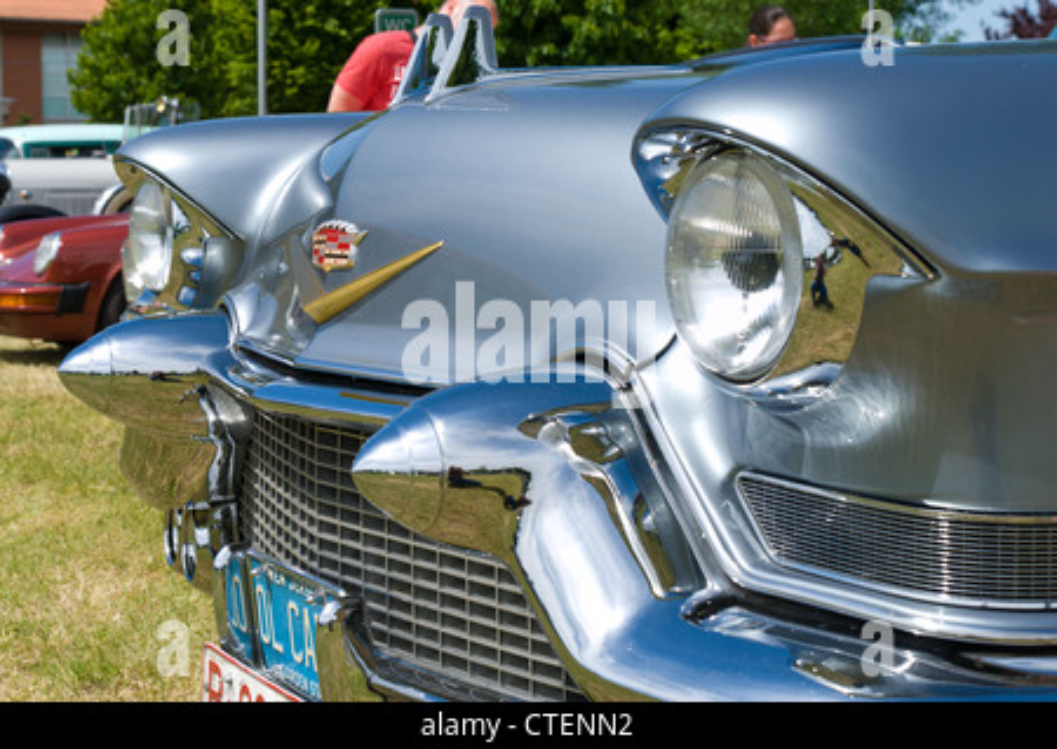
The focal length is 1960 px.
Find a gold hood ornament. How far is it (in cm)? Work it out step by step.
Location: (344, 259)
Endpoints: (297, 285), (442, 243)
Span in pixels = sqrt((442 - 297)**2 + (285 - 243)**2) = 151 px
Physical span ~ 16.1 cm
Depth = focal length * physical span / span in pixels = 1960 * 16.1 / 151 = 209.0 cm
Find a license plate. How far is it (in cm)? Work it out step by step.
Location: (273, 621)
Endpoints: (245, 557), (311, 698)
Span in pixels = sqrt((311 - 245)**2 + (698 - 557)**2) = 156 px
Physical span ~ 16.4 cm
Depth = focal length * physical span / span in pixels = 1960 * 16.4 / 156 = 206.1 cm
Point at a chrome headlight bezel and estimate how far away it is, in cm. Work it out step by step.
Location: (813, 250)
Endpoints: (654, 130), (856, 336)
Span in pixels = sqrt((856 - 654)**2 + (336 - 130)**2) = 289 px
Physical span ~ 23.6 cm
Depth = focal length * physical span / span in pixels = 1960 * 23.6 / 289 = 160.1 cm
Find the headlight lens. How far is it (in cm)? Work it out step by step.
Location: (736, 266)
Endpoints: (731, 153), (738, 381)
Span in pixels = sqrt((738 - 731)**2 + (381 - 153)**2) = 228 px
Physical span ~ 19.4 cm
Depth = focal length * physical span / span in pixels = 1960 * 19.4 / 228 = 166.8 cm
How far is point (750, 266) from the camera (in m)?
1.667
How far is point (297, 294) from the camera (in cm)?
213.8
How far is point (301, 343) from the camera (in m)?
2.085
